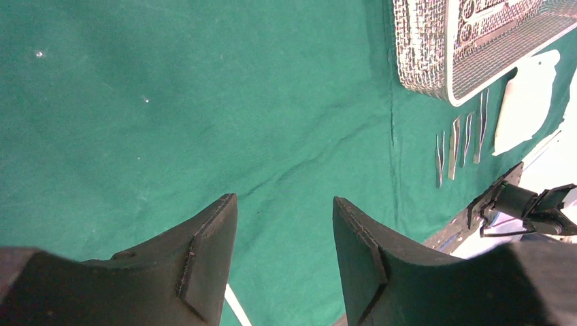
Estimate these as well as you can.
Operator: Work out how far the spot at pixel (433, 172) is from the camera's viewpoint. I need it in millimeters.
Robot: Approximately 453 millimeters.
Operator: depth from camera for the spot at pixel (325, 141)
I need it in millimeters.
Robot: About 309 millimeters.
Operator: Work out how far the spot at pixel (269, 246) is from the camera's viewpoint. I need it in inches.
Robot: The depth is 12.5 inches.
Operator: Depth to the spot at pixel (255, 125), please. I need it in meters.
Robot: It's 0.258 meters away.
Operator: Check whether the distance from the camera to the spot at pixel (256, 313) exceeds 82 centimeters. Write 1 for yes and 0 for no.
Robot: 0
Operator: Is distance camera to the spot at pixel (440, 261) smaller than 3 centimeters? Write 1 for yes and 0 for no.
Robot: 0
